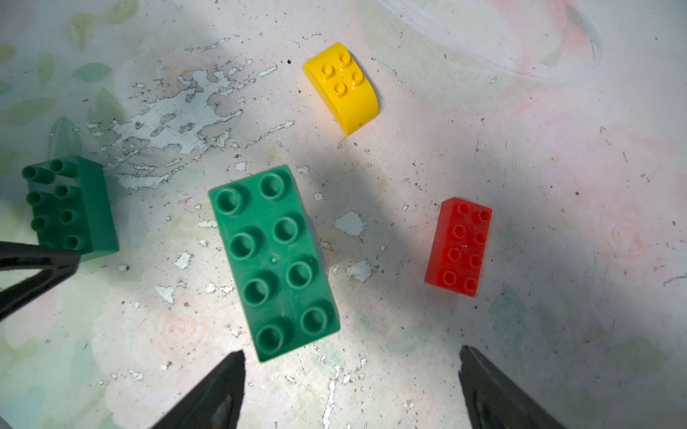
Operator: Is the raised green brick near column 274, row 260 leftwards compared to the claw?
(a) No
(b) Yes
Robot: b
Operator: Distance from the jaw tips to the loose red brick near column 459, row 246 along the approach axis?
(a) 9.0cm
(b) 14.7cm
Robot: a
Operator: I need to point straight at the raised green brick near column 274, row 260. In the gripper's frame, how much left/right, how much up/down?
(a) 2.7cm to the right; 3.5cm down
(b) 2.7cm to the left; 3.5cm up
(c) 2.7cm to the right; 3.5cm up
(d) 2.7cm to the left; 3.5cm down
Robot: b
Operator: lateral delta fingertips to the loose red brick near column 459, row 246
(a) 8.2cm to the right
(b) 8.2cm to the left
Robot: a
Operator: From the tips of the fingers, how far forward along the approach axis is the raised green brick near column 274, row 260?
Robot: 1.2cm
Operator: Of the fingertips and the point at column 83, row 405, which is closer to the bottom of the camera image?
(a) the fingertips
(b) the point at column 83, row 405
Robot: b
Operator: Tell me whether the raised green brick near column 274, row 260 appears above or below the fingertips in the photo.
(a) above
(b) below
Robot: a
